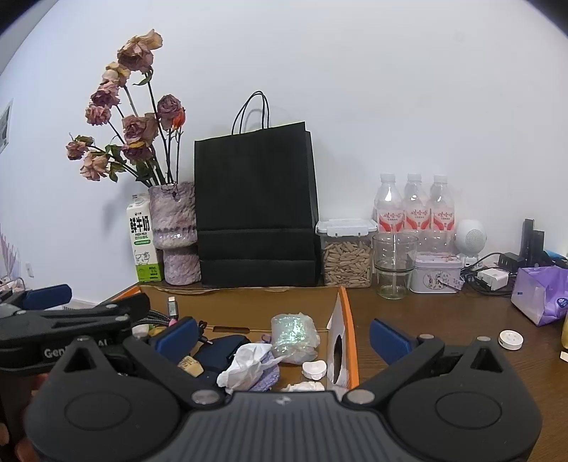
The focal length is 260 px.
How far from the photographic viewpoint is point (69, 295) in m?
0.194

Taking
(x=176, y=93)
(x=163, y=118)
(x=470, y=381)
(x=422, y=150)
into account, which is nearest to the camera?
(x=470, y=381)

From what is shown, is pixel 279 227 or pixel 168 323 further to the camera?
pixel 279 227

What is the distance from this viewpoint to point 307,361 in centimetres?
28.9

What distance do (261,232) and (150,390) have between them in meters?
0.480

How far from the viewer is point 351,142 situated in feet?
1.787

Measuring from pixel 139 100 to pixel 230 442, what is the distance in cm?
89.1

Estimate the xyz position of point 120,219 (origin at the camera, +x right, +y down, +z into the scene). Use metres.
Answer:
(-0.541, -0.122, 0.742)

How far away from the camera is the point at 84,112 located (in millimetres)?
672

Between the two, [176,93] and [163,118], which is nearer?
[163,118]

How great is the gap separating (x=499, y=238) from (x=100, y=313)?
30.05 inches

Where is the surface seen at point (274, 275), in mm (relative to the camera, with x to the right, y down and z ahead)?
(-20, 39, 537)

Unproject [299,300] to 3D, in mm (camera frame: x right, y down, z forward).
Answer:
(21, 61, 361)

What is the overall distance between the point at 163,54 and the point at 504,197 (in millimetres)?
1038

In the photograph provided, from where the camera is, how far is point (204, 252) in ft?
1.859

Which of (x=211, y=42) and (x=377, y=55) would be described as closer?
(x=377, y=55)

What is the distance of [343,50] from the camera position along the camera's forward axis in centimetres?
48.0

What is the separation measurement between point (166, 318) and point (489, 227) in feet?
2.303

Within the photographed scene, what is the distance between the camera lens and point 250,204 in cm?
52.0

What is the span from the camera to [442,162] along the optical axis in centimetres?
50.5

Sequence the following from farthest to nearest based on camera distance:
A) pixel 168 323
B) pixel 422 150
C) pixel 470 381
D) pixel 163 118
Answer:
pixel 422 150, pixel 163 118, pixel 168 323, pixel 470 381

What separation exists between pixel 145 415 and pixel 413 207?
57.7cm

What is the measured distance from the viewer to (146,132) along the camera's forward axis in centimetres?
43.9
